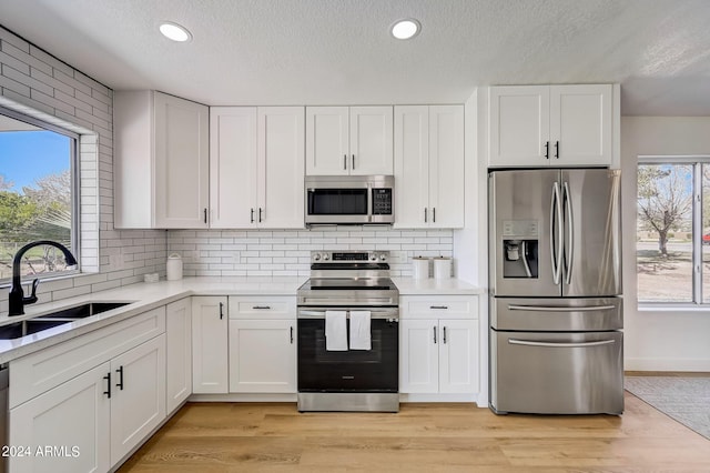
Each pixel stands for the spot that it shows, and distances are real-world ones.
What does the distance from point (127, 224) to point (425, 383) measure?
260 cm

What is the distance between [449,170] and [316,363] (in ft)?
6.22

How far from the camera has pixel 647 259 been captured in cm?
331

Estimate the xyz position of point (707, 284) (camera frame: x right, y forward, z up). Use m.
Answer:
(3.42, 3.27, -0.47)

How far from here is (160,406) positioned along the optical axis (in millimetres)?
2148

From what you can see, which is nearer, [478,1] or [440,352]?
[478,1]

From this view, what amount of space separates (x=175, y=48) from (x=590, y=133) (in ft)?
9.44

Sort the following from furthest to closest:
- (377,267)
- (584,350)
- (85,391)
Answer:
(377,267) > (584,350) > (85,391)

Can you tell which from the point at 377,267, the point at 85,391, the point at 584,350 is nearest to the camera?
the point at 85,391

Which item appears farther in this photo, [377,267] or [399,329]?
[377,267]

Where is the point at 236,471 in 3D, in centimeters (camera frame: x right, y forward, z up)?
(-66, 189, -131)

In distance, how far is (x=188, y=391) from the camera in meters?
2.48

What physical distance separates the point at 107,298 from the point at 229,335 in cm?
83

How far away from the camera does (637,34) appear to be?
1880 millimetres

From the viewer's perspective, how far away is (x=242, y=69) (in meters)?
2.28

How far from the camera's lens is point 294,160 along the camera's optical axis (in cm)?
291

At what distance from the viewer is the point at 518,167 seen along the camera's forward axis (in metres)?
2.53

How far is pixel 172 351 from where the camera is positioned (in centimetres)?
229

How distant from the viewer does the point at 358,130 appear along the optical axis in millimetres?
2873

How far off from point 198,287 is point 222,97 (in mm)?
1545

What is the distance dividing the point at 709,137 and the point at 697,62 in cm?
146

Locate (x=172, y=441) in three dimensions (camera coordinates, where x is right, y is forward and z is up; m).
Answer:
(-1.16, 2.14, -1.30)
